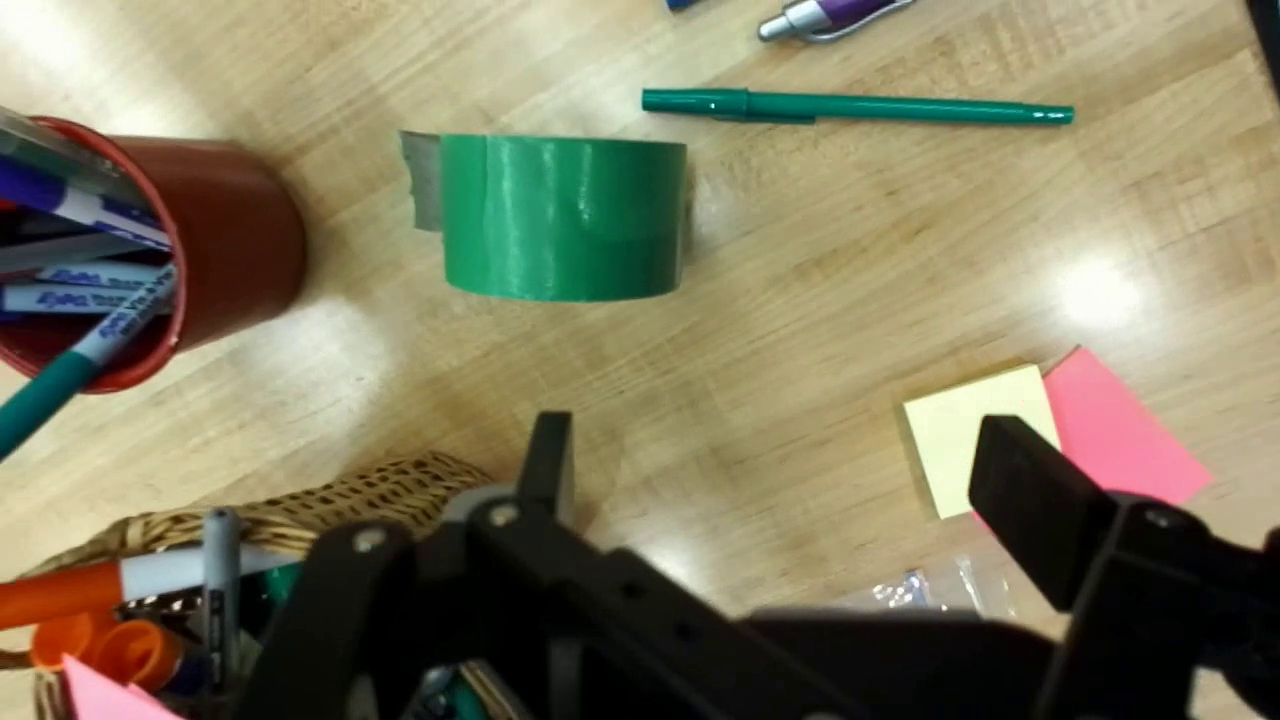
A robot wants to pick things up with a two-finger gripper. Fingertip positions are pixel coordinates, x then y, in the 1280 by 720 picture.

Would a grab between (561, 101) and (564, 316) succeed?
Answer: Yes

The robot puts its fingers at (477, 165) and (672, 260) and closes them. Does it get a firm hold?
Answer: No

